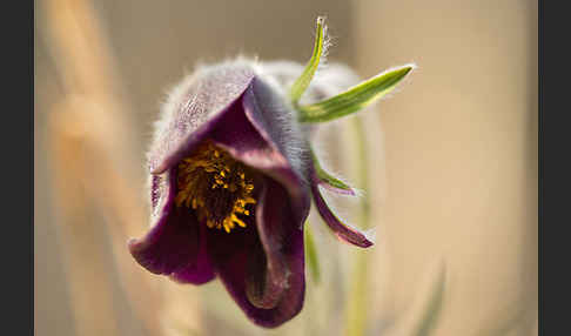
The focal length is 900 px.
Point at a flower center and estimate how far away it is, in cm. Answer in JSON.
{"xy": [215, 187], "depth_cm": 10.6}
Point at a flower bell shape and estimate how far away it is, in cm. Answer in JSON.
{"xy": [236, 187], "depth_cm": 10.6}
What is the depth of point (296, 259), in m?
0.100
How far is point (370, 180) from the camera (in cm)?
13.8
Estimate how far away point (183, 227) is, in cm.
10.5
